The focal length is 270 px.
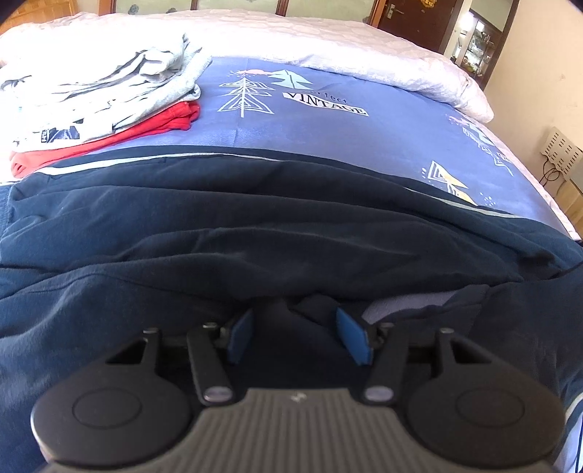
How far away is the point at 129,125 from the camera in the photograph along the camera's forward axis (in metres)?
0.244

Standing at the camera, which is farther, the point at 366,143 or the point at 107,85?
the point at 366,143

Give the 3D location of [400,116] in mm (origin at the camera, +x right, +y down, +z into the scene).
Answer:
(212, -281, 500)

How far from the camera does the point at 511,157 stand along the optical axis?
602mm

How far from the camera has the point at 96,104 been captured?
20.3 cm

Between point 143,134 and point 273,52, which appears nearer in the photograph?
point 143,134

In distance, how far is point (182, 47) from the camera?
8.18 inches

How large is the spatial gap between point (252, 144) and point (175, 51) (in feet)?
0.471

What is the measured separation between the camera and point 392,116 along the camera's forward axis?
1.593 ft

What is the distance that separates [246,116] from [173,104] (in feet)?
0.348

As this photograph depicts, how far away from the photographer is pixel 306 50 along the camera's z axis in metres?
0.568

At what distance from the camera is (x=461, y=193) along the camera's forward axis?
34.7cm

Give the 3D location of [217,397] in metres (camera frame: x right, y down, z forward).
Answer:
(-0.020, 0.037, 0.058)

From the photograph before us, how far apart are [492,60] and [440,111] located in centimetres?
158.5

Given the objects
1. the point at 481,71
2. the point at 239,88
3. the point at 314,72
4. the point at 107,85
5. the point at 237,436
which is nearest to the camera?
the point at 237,436

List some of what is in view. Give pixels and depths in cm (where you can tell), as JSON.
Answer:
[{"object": "navy pants", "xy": [255, 226]}, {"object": "bed", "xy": [364, 138], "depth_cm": 37.6}]

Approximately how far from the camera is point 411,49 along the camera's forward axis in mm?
727

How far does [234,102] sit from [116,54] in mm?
208
